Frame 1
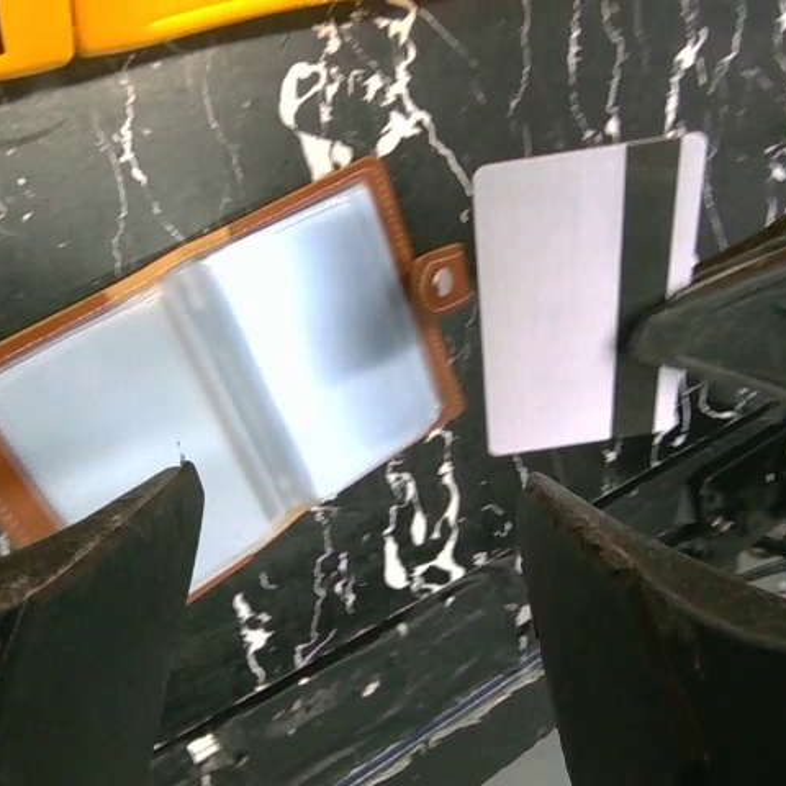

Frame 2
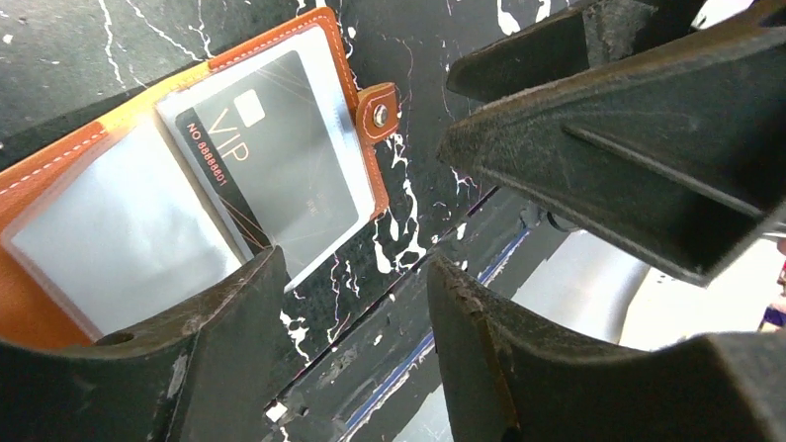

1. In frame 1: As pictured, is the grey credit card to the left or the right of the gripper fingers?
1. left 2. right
2
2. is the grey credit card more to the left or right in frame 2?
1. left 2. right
1
